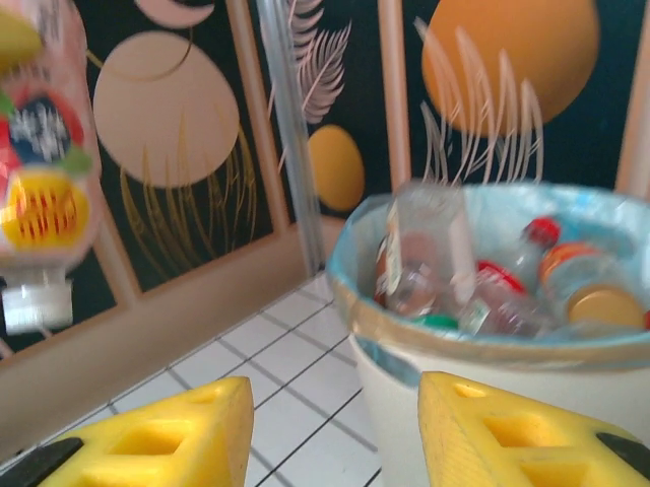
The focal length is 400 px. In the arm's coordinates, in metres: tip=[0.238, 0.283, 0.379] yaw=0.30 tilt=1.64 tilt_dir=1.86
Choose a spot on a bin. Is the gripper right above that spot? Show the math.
Bin: pixel (594, 377)
Going straight down, the gripper lands: below the image
Error right in the image ≈ 0.119 m
Error up in the image ≈ 0.083 m
Image right, in the arm's axes = (cos(yaw), sin(yaw)) = (cos(0.30), sin(0.30)) = (0.955, 0.296)
Image up, in the arm's axes = (-sin(yaw), cos(yaw)) = (-0.296, 0.955)
Move = error right * image right + error up * image up = 0.119 * (0.955, 0.296) + 0.083 * (-0.296, 0.955) = (0.089, 0.114) m
Goal = tip + move = (0.238, 0.283) + (0.089, 0.114) = (0.327, 0.397) m
Distance to move = sqrt(0.089^2 + 0.114^2) = 0.145 m
Lined up (within 0.02 m)? 0.145 >= 0.02, so no
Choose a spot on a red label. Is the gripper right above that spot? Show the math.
Red label: pixel (498, 271)
Going straight down, the gripper lands: below the image
Error right in the image ≈ 0.136 m
Error up in the image ≈ 0.246 m
Image right, in the arm's axes = (cos(yaw), sin(yaw)) = (cos(0.30), sin(0.30)) = (0.955, 0.296)
Image up, in the arm's axes = (-sin(yaw), cos(yaw)) = (-0.296, 0.955)
Move = error right * image right + error up * image up = 0.136 * (0.955, 0.296) + 0.246 * (-0.296, 0.955) = (0.057, 0.275) m
Goal = tip + move = (0.238, 0.283) + (0.057, 0.275) = (0.295, 0.558) m
Distance to move = sqrt(0.057^2 + 0.275^2) = 0.281 m
Lined up (within 0.02 m)? 0.281 >= 0.02, so no
